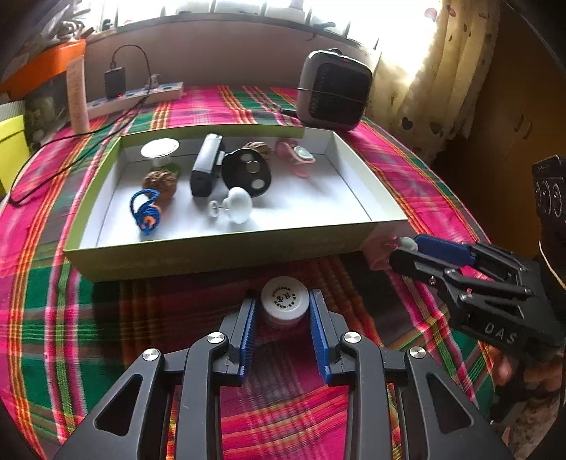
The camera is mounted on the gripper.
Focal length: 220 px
How far are the white knob at (239, 204) and the black disc at (248, 172) from each other?

About 3.9 cm

Say which is nearer to the lens: the surface at (443, 334) or the grey heater at (333, 90).

The surface at (443, 334)

What's the distance from my viewpoint to the white knob at (239, 204)?

About 14.6 cm

What depth would a depth sensor at the camera report for the green-walled white box at (226, 253)?

About 12.0 cm

Is the black disc at (248, 172) less than 40 cm out from the lens? (yes/no)

Yes

